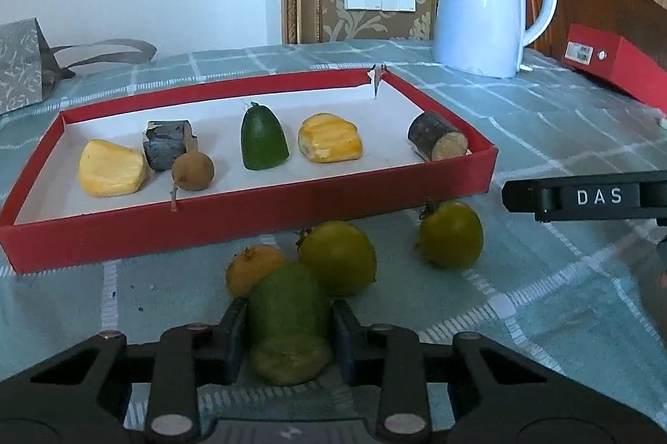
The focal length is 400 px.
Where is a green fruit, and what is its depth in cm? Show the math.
Pixel: (262, 138)
Endpoints: (256, 103), (267, 168)
Size in pixels = √((267 - 256)² + (168 - 103)²) = 66 px
Physical size ≈ 4.7 cm
Depth = focal length × physical size / size in pixels = 400 × 4.7 / 66 = 28.5 cm
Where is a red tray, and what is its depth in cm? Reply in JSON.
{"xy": [49, 225], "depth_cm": 17.8}
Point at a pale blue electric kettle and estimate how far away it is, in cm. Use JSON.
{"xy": [480, 35], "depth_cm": 51.8}
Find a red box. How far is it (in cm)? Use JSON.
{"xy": [595, 52], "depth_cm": 57.0}
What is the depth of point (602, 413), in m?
0.050
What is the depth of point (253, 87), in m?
0.364
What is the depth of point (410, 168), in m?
0.221
